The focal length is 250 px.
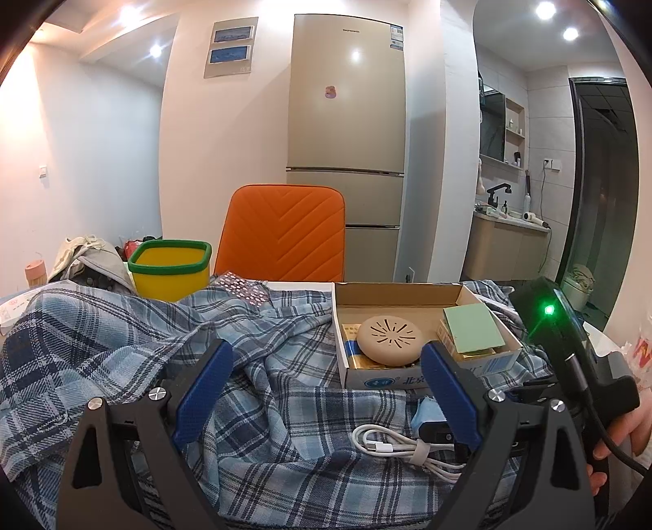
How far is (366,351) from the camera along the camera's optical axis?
0.261 metres

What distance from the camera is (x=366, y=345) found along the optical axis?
26.3 centimetres

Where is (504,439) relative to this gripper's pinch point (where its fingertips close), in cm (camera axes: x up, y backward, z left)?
(-1.0, 8.8, -4.9)

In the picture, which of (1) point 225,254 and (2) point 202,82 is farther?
(2) point 202,82

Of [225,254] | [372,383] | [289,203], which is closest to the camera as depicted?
[372,383]

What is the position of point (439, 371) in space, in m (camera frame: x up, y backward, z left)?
(-0.039, -0.086, -0.045)

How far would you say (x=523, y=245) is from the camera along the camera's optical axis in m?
1.287

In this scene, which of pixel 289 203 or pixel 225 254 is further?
pixel 225 254

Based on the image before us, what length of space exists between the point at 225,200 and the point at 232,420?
1.512m

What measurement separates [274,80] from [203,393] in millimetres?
1686

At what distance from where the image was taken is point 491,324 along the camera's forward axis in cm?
28.3

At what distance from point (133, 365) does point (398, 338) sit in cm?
25.9

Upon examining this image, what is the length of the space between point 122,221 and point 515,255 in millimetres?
3816

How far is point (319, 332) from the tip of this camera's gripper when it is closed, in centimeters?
21.9

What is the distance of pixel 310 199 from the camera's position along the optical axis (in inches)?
25.00

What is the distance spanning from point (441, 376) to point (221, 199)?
1.624 m

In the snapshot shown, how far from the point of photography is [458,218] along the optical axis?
1195mm

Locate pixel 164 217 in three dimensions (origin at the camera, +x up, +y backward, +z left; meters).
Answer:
(0.380, -1.446, 1.111)

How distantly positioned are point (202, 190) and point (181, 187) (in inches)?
6.12

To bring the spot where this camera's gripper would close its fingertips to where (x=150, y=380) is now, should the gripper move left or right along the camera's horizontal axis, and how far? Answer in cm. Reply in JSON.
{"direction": "left", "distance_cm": 9.6}

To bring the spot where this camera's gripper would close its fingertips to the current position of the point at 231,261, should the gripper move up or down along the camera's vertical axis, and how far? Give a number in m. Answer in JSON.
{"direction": "up", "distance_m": 0.064}

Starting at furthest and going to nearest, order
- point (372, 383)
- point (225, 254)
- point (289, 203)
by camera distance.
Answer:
1. point (225, 254)
2. point (289, 203)
3. point (372, 383)

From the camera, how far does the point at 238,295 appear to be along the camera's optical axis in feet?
1.223

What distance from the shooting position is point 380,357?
0.823 feet

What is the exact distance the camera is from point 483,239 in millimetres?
1259

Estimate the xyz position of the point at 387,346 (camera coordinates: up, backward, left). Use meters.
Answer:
(-0.081, -0.257, -0.068)

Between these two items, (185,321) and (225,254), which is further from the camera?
(225,254)
